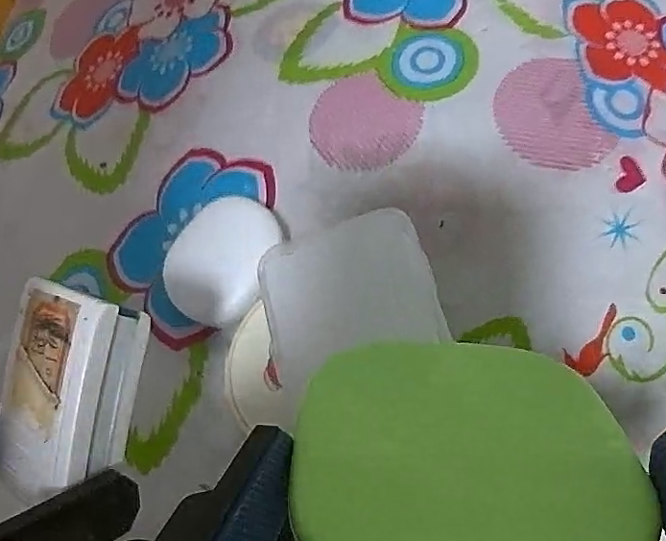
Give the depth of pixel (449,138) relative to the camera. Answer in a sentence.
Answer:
The distance from the camera to pixel (449,138) is 252 mm.
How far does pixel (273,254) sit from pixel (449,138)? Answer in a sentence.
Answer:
The distance of pixel (449,138) from pixel (273,254) is about 99 mm.
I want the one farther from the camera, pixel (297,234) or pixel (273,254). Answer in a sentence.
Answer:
Comparing pixel (297,234) with pixel (273,254), the object at greater depth is pixel (297,234).
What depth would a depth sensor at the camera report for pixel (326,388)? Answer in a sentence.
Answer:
The estimated depth of pixel (326,388) from the camera is 128 mm.
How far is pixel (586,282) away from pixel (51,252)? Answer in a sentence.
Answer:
Going straight from pixel (586,282) to pixel (51,252) covers 258 mm.
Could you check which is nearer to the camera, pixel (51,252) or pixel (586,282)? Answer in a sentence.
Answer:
When pixel (51,252) and pixel (586,282) are compared by distance to the camera, the closer is pixel (586,282).
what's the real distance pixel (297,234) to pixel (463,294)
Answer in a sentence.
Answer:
In the real scene, pixel (297,234) and pixel (463,294) are separated by 76 mm, point to point.
